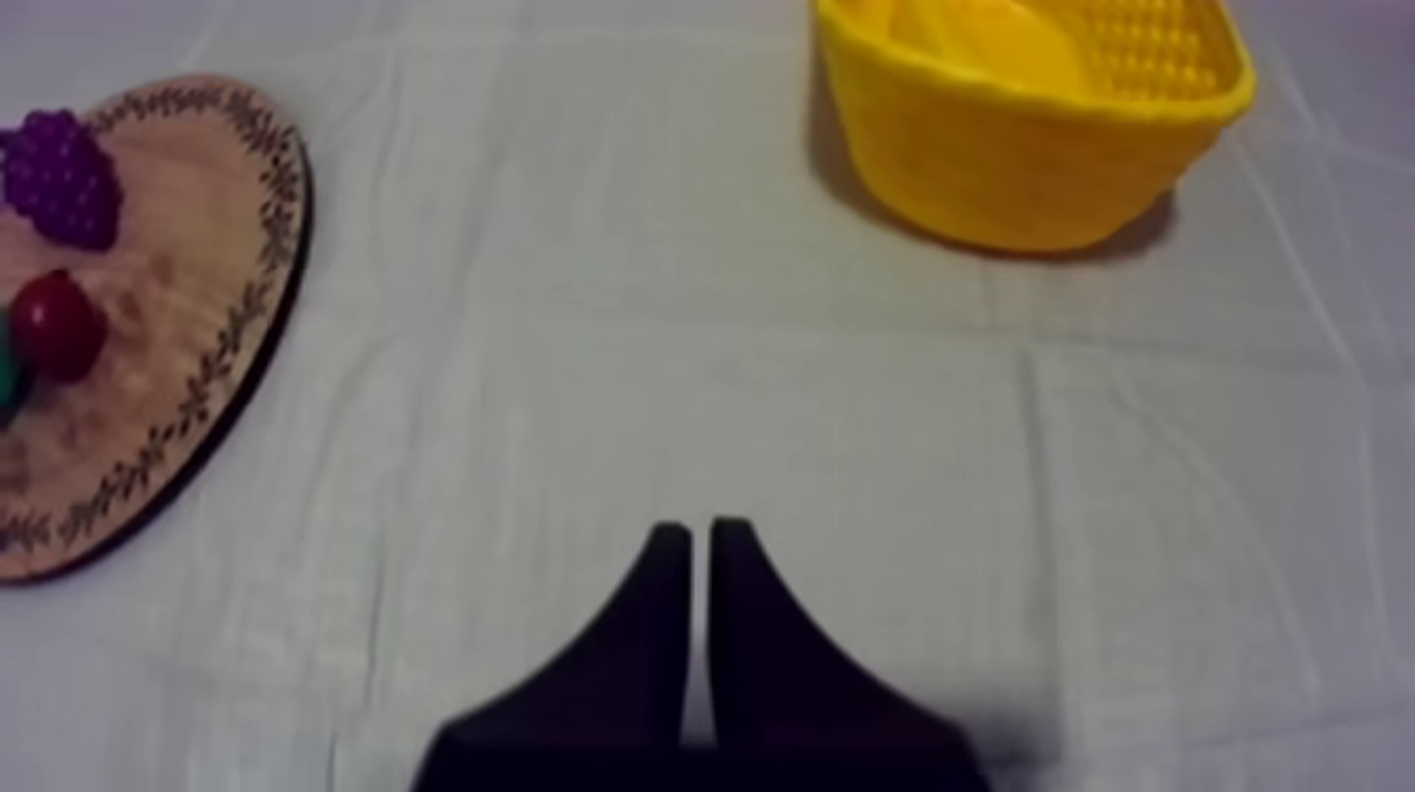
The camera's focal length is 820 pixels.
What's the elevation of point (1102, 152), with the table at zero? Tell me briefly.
Relative to the table, the height of point (1102, 152) is 82 mm.
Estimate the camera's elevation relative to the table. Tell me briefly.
The lens's height over the table is 272 mm.
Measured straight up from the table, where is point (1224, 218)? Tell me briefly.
Measured up from the table, point (1224, 218) is at 0 mm.
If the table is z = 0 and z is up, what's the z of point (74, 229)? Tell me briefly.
Relative to the table, the height of point (74, 229) is 17 mm.
